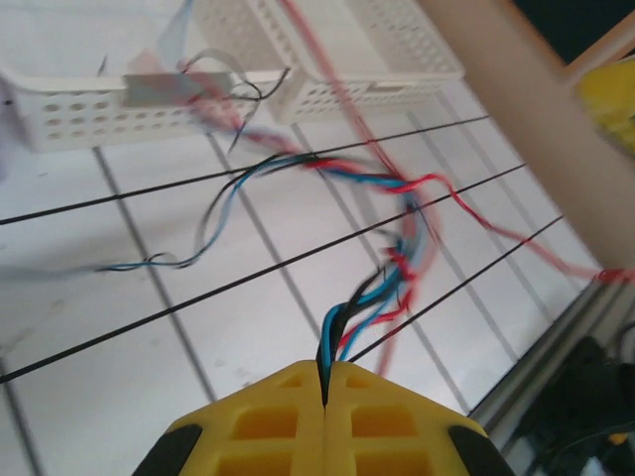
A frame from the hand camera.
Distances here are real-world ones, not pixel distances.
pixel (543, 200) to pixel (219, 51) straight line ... 20.3 inches
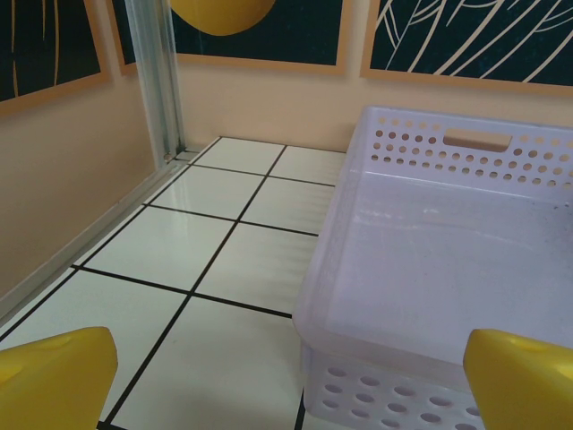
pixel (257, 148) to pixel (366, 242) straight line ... 9.5 inches
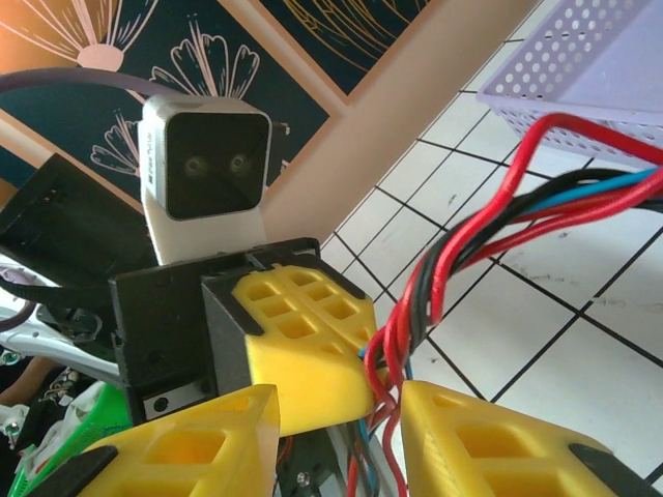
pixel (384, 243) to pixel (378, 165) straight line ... 8.8 inches
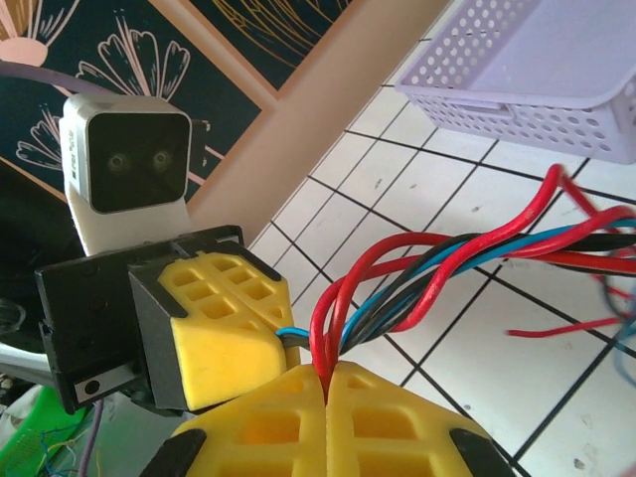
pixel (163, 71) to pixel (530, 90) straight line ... 20.1 inches
